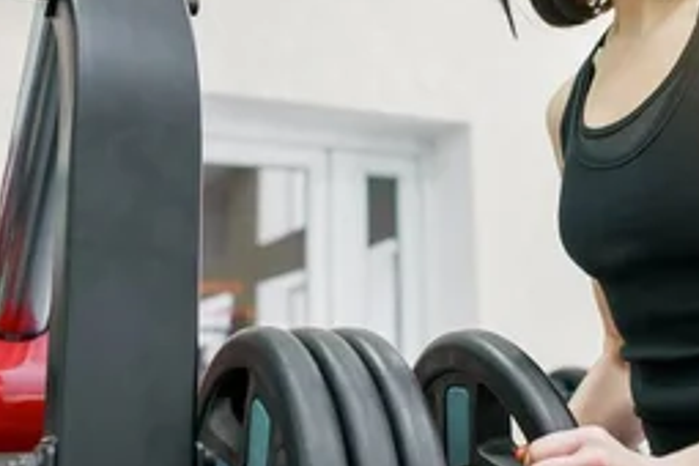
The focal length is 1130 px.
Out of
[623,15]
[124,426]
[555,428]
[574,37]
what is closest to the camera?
[124,426]

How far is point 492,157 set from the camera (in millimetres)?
2856

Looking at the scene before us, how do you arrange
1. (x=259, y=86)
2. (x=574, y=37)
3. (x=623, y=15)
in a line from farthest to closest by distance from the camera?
(x=574, y=37)
(x=259, y=86)
(x=623, y=15)

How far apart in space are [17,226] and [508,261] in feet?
6.69

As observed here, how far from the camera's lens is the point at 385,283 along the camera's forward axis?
289 centimetres

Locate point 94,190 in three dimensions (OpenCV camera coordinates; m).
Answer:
(-0.14, -0.02, 0.64)

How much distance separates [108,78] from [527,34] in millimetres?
2451

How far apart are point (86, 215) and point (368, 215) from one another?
2.27 m

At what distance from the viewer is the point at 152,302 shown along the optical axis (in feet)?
2.12

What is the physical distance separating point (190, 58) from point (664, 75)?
0.36 meters

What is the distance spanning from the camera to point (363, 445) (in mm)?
648

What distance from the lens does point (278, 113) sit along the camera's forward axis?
268cm

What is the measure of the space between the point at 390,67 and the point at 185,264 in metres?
2.15

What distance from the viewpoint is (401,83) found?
2.76 meters

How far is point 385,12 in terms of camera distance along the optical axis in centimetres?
279

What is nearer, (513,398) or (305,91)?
(513,398)

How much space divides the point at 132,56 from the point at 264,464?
259 mm

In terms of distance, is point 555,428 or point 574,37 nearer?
point 555,428

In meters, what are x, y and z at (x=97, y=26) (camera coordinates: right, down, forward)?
(-0.15, -0.12, 0.66)

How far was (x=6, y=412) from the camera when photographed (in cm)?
107

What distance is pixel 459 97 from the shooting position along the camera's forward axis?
2.84 meters

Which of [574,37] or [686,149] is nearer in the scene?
[686,149]

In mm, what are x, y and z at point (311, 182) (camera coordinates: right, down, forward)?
(-95, -127, 2815)
